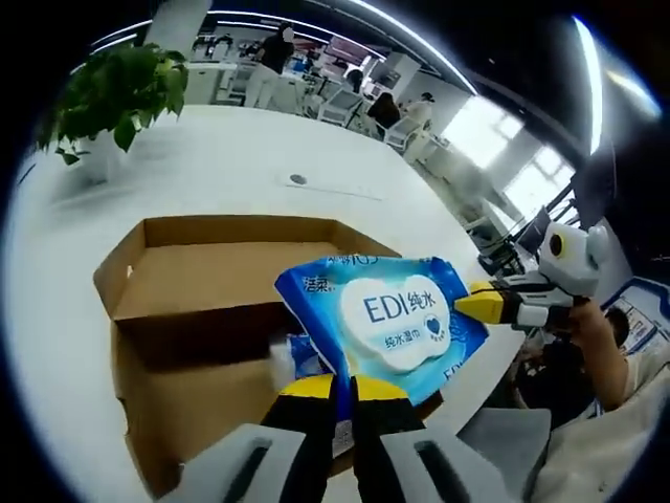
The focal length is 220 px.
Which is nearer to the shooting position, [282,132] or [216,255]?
[216,255]

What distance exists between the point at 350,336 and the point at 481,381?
422 mm

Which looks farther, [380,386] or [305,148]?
[305,148]

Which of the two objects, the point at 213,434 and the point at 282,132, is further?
the point at 282,132

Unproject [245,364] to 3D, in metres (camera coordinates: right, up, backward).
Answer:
(-0.110, -0.100, -0.212)

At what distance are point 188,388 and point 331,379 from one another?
0.597 ft

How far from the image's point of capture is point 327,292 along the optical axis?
5.03 inches

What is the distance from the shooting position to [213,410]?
0.163 meters

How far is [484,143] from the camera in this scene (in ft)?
10.751

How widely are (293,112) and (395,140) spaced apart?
1422mm

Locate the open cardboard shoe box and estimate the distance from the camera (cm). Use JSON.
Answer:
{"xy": [199, 278], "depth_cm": 18.9}

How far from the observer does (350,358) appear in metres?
0.115

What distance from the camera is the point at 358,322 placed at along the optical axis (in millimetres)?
125

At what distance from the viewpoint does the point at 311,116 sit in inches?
84.89

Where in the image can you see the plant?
(110,89)

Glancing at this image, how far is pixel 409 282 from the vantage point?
0.167m

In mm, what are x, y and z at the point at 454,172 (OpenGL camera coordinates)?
(2304, 2124, -3883)

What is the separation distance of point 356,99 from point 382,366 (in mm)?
2967

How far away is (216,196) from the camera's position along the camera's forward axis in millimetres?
332
